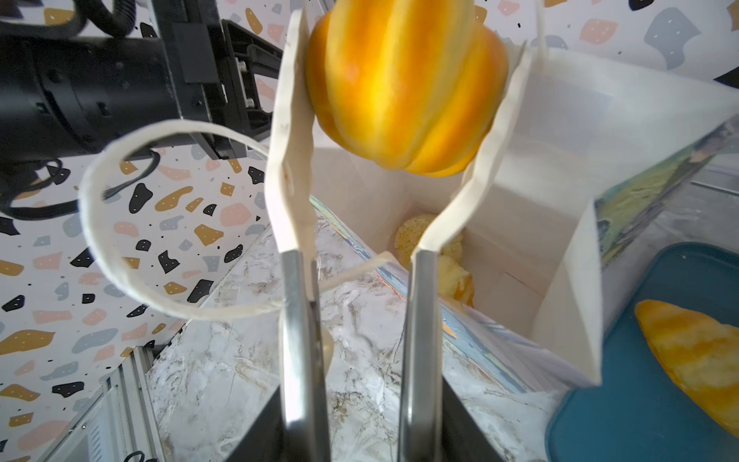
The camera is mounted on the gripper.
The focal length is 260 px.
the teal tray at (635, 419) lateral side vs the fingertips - right
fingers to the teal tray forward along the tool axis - 72 mm
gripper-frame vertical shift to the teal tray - 161 mm down
